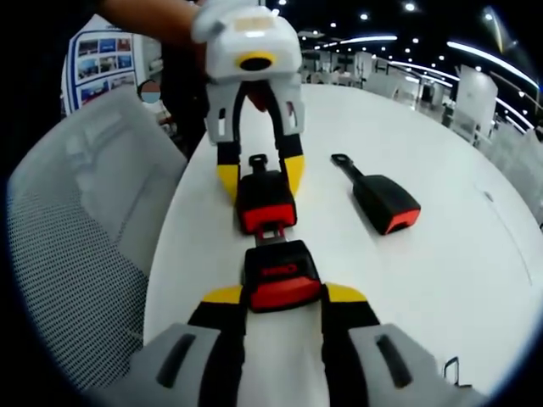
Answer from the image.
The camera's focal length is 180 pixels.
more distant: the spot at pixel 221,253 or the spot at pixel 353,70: spot at pixel 353,70
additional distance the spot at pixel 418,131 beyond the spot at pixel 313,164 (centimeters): 17.4
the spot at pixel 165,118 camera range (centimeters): 117.2
